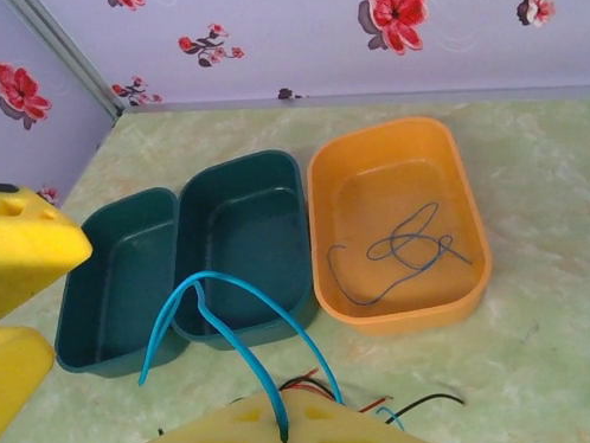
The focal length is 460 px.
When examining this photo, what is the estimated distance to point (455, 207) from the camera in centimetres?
51.5

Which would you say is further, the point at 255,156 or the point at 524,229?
the point at 255,156

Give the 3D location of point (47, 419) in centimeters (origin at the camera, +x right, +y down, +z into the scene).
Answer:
(-30.7, 24.7, 55.0)

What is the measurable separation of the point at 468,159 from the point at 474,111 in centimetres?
7.9

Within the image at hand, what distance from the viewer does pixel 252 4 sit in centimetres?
64.5

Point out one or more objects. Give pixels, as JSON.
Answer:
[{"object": "blue-teal cable", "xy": [236, 341]}, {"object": "dark blue cable", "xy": [402, 250]}, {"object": "orange tray", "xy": [461, 291]}]

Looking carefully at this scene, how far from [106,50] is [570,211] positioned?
2.539 ft

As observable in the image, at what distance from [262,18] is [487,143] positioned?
1.155ft

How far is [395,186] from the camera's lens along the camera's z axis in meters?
0.56

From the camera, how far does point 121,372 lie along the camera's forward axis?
1.735 feet

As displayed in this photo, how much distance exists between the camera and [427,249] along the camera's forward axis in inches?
19.90

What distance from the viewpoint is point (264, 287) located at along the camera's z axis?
548mm

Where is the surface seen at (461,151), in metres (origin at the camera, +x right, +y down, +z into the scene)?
(0.202, -0.085, 0.570)

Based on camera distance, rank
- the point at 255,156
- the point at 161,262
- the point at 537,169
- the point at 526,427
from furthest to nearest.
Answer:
the point at 161,262 > the point at 255,156 > the point at 537,169 > the point at 526,427

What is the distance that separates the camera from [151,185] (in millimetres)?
742

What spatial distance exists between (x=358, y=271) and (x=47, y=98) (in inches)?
26.69

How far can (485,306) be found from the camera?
1.490ft

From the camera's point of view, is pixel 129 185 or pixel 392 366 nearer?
pixel 392 366
